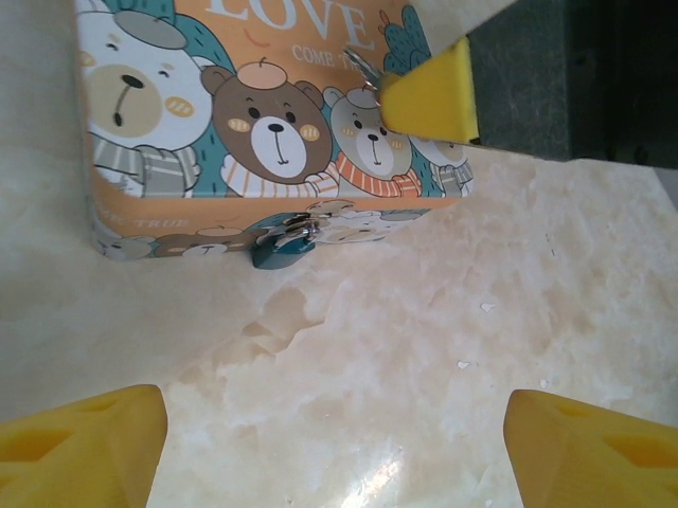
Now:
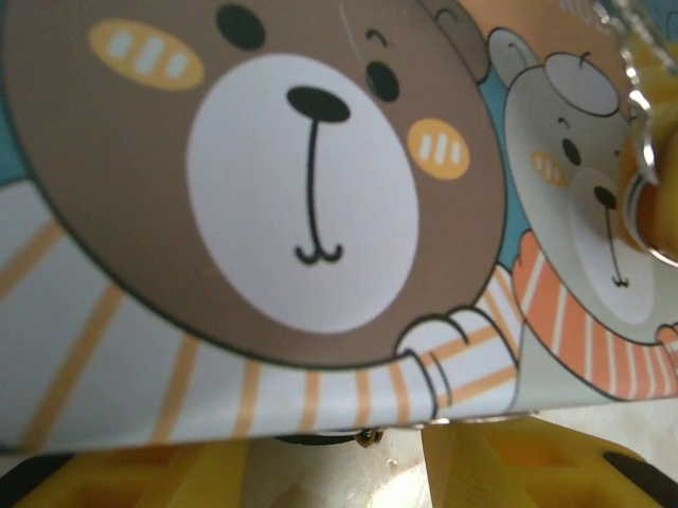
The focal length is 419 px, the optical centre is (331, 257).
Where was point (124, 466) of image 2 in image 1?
on the gripper
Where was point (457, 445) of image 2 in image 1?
on the gripper
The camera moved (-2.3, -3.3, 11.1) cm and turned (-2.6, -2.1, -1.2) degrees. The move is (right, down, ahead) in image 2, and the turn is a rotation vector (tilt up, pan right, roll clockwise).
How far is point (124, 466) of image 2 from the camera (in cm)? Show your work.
In image 1: it moves with the camera, so can't triangulate
Depth ≈ 6.0 cm
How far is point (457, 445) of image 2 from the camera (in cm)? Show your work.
In image 1: it moves with the camera, so can't triangulate
Depth ≈ 7.0 cm
